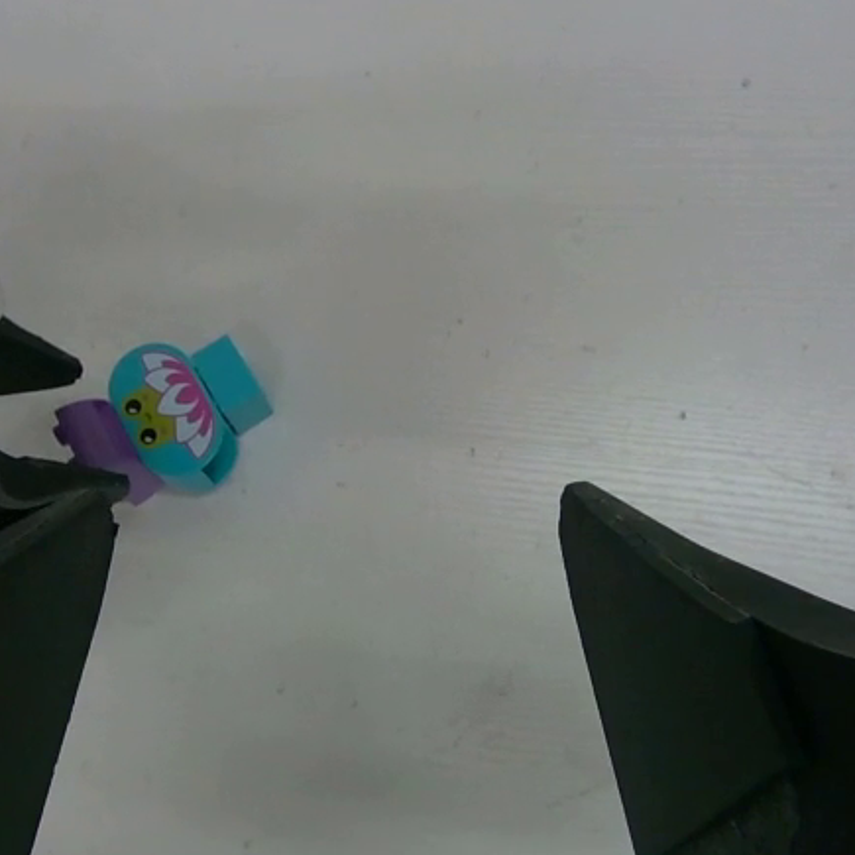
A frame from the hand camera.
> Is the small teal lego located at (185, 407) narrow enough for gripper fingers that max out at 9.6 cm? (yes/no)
Yes
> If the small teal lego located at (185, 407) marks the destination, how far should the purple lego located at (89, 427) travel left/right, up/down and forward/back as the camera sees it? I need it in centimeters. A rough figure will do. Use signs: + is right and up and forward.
[4, 1, 1]
